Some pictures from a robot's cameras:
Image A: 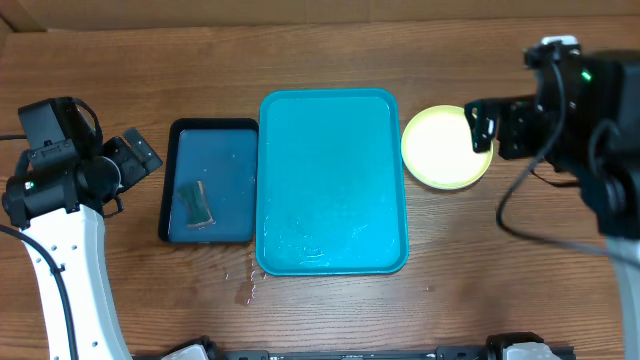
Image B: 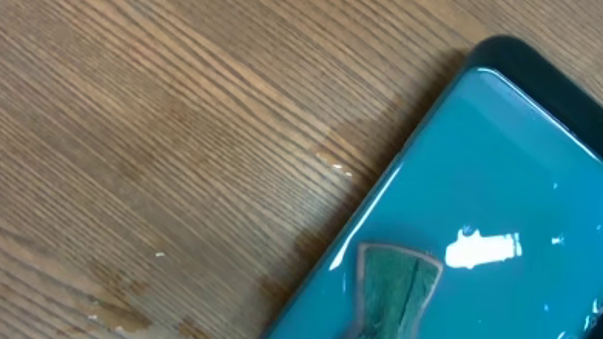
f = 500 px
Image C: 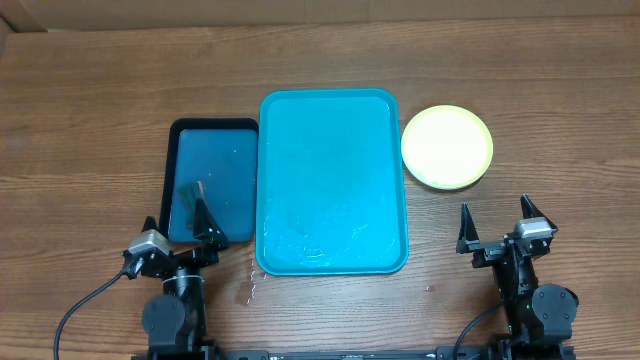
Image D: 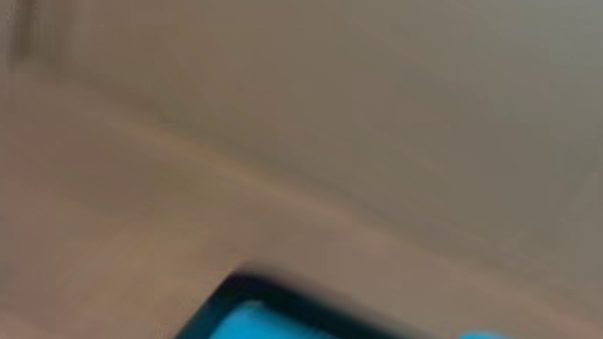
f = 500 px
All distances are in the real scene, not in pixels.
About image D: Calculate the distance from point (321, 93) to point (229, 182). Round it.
0.16 m.
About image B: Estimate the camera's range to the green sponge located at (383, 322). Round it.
0.28 m.
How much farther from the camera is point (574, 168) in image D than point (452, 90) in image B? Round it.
0.23 m.
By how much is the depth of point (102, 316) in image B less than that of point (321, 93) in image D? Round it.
0.32 m.
